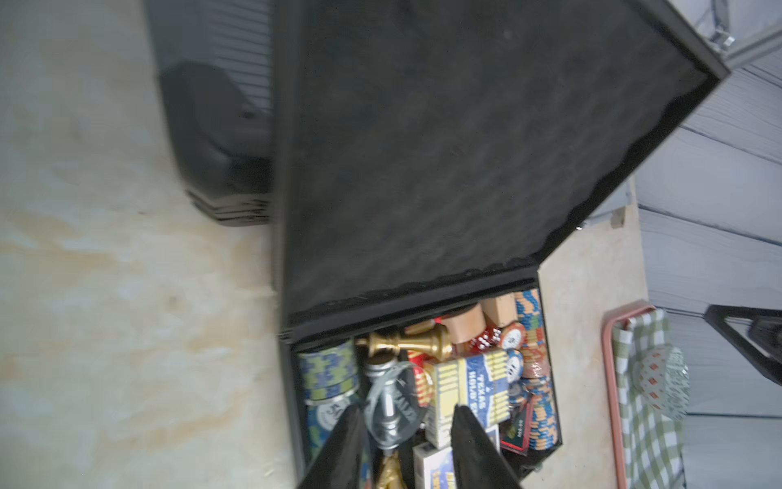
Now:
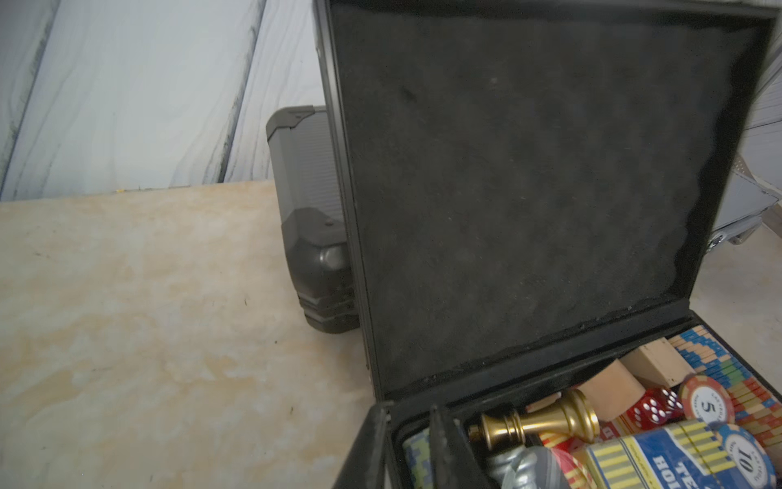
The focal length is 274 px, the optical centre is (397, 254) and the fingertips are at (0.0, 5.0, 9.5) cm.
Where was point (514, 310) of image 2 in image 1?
[424, 256]
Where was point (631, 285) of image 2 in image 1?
[513, 248]
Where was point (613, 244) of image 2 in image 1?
[517, 218]
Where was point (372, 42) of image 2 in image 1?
out of view
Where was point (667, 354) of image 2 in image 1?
[508, 305]
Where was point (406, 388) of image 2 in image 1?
[310, 310]
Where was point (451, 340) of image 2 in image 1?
[363, 274]
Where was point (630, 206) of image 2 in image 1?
[545, 193]
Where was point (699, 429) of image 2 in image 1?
[500, 356]
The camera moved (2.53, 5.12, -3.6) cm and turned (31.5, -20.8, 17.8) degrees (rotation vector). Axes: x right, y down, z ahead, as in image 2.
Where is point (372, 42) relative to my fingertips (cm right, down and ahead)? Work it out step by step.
In image 1: out of view, so can't triangulate
Depth ≈ 11.5 cm
Right of the camera ≈ -1.1 cm
Down from the camera ≈ -8.3 cm
Offset = (right, down, depth) − fingertips = (-1.1, -8.3, 11.5) − (0.0, 5.0, 9.5) = (-1.1, -13.3, 2.0) cm
Between the fingers? no
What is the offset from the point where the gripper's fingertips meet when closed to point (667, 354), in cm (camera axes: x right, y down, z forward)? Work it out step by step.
In image 1: (508, 305)
Lens distortion: small
Corrected for the turn = (508, 305) rotated by (-31.5, 20.8, -17.8) degrees = (774, 462)
Parallax in y = 462 − 354 = 108 px
Pixels from centre = 462 − 254 = 208 px
Depth = (focal length × move down − pixels from centre × move ahead) / parallax = (274 × 5.12 − 208 × (-3.6)) / 108 = (1402.88 − (-748.8)) / 108 = 2151.68 / 108 = 19.9 cm
Right of the camera ≈ 19.6 cm
Down from the camera ≈ 6.8 cm
Offset = (right, down, depth) − fingertips = (19.6, 6.8, 19.9) − (0.0, 5.0, 9.5) = (19.6, 1.8, 10.4) cm
Between the fingers? no
